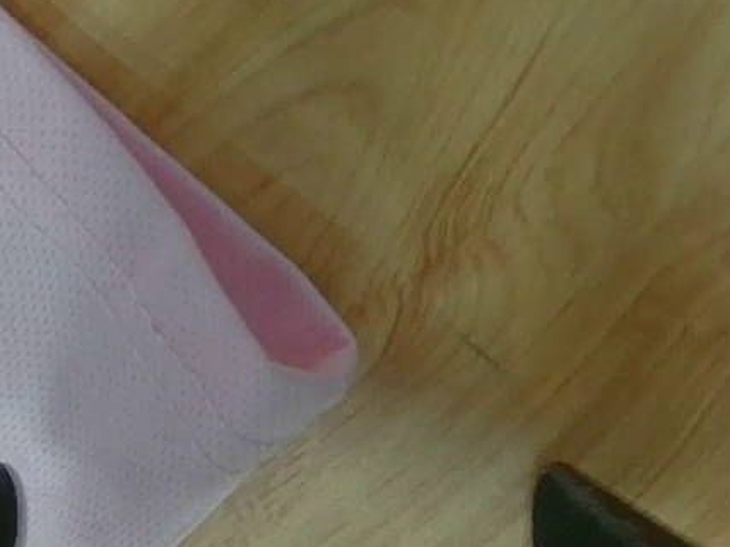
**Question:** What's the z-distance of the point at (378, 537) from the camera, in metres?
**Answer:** About 0.158 metres.

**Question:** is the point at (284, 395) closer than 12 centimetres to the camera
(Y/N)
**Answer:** N

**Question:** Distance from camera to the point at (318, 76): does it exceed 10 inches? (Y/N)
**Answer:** N

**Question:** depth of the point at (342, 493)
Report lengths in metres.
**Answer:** 0.156 metres, roughly.

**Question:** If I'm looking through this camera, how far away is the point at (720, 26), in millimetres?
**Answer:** Approximately 127 millimetres.

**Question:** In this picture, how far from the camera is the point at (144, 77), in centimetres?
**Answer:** Maybe 13.7 centimetres.

